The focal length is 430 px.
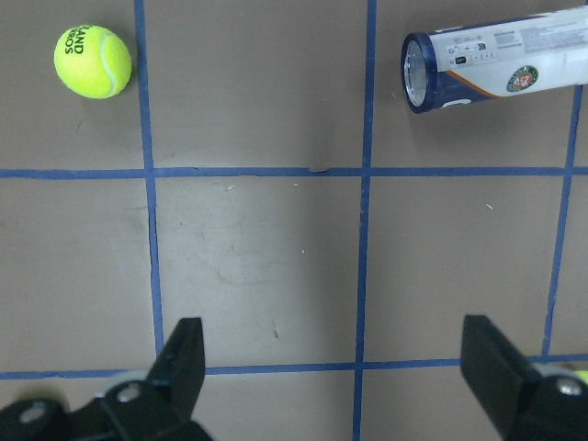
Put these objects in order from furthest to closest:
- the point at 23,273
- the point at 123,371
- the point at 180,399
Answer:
the point at 123,371, the point at 23,273, the point at 180,399

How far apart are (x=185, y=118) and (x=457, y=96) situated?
0.280 metres

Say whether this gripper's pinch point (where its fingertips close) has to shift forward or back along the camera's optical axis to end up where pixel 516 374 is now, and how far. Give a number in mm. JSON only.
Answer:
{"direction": "back", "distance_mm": 52}

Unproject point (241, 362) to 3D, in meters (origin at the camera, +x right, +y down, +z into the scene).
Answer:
(-0.073, 0.175, 0.524)

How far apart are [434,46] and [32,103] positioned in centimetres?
41.1

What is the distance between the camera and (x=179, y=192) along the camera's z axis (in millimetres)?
478

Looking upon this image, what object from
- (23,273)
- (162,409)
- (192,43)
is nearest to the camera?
(162,409)

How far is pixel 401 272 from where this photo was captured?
515 millimetres

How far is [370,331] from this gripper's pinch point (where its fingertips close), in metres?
0.388

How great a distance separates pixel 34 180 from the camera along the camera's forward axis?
465 mm

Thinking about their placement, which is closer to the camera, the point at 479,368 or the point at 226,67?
the point at 479,368

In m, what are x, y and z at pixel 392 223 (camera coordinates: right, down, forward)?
(0.106, 0.006, 0.502)

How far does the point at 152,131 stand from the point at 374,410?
0.431 m

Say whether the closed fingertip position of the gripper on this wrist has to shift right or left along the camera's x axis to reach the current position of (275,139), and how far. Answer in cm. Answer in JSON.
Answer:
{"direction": "left", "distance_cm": 4.0}

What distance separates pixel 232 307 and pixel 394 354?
209mm

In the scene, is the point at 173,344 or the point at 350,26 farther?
the point at 350,26

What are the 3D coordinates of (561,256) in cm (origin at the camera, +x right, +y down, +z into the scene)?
(31.8, 4.6, 52.5)

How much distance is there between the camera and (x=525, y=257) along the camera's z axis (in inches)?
20.53

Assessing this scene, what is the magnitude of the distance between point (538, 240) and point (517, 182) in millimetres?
78

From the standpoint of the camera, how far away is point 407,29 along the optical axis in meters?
0.462

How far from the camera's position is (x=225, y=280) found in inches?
19.76

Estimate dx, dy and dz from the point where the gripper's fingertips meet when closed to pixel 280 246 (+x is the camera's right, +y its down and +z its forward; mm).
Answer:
(-36, -6, 339)

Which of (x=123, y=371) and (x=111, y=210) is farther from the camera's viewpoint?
(x=123, y=371)

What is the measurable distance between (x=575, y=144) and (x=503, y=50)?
17.8 cm

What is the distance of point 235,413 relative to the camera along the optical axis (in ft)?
1.761

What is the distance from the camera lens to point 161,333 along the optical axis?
0.509 m

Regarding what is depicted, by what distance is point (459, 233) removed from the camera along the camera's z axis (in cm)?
51.0
